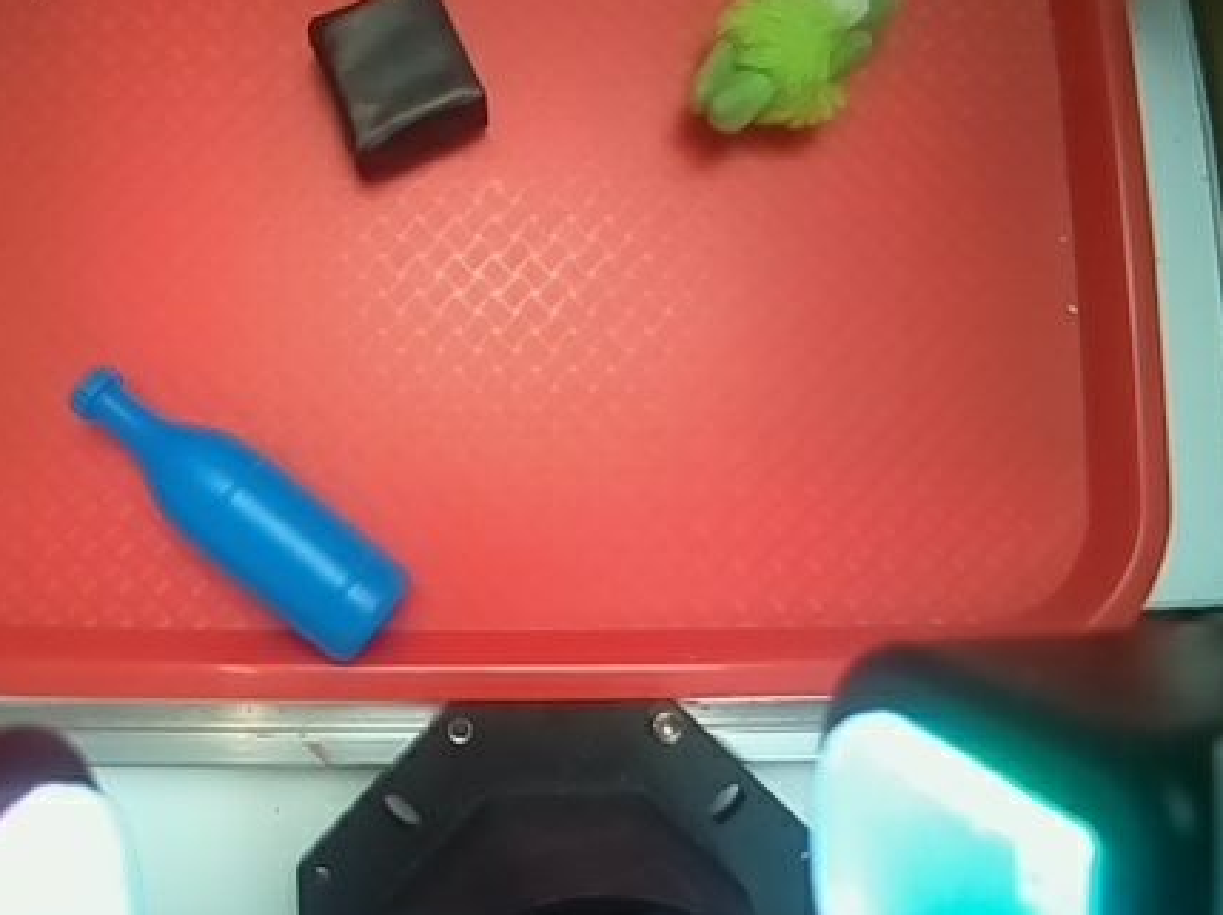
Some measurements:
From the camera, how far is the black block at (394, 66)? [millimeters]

280 millimeters from the camera.

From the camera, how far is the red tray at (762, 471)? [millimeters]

292 millimeters from the camera.

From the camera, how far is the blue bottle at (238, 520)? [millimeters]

266 millimeters from the camera.

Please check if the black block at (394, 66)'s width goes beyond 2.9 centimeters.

Yes.

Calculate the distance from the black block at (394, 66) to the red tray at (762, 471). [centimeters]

Roughly 16.6 centimeters in a straight line.

